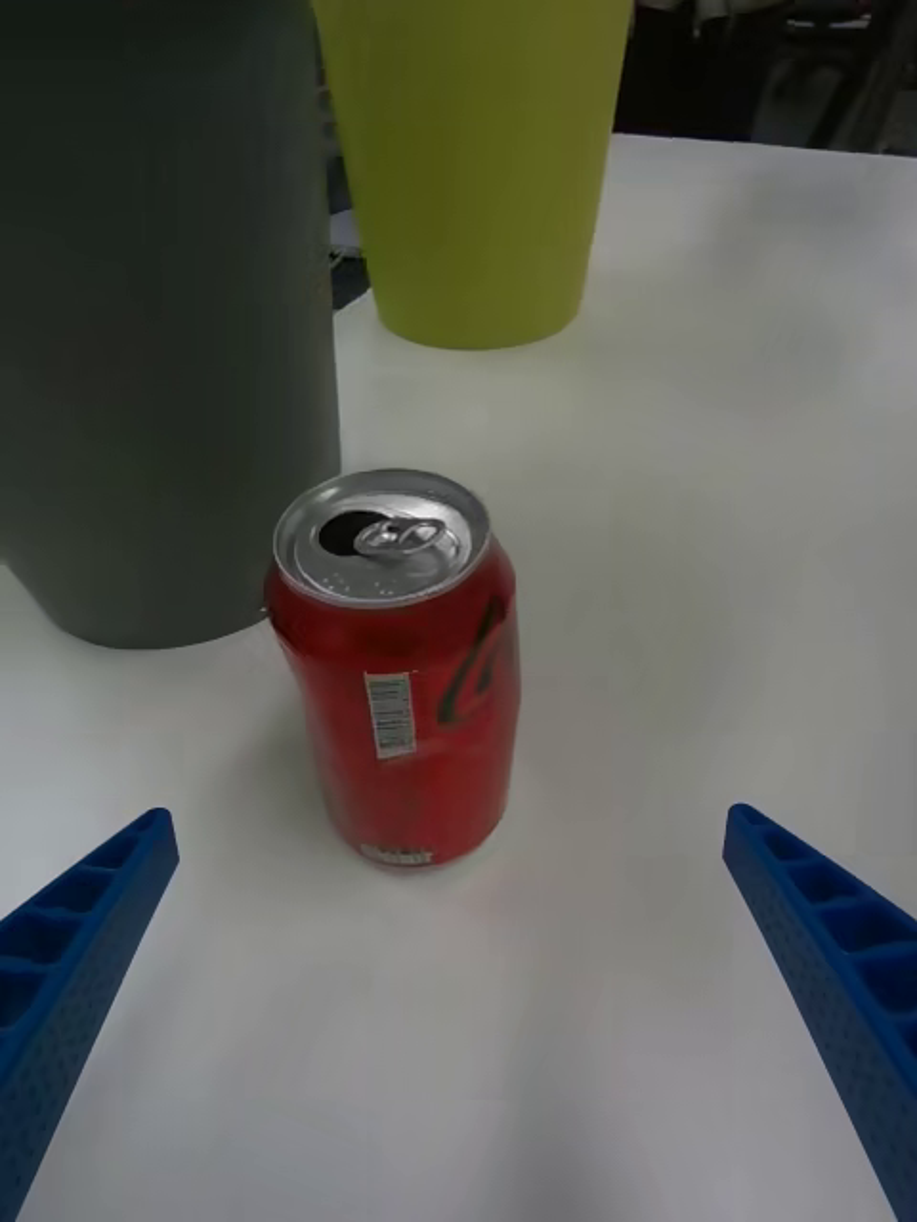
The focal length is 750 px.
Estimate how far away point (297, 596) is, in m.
0.179
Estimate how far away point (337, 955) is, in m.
0.238
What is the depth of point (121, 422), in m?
0.251
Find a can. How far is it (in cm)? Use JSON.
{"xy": [394, 671], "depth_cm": 17.7}
